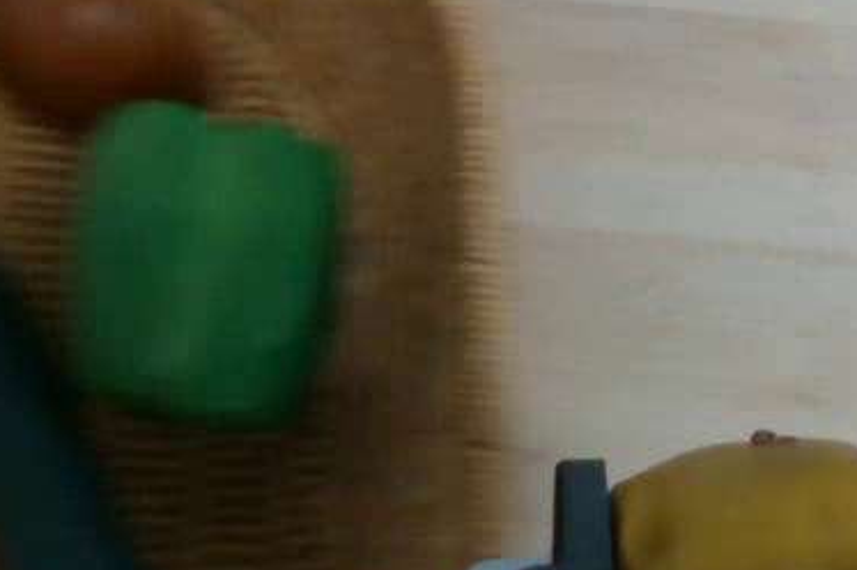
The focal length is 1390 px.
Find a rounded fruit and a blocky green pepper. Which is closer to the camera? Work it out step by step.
Rounded fruit: pixel (784, 559), depth ≈ 16.4 cm
Blocky green pepper: pixel (207, 214), depth ≈ 33.8 cm
Compare the depths: 16.4 < 33.8
Closer to the camera: rounded fruit
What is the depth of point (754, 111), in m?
0.427
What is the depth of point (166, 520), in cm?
38.3
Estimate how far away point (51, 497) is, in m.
0.333
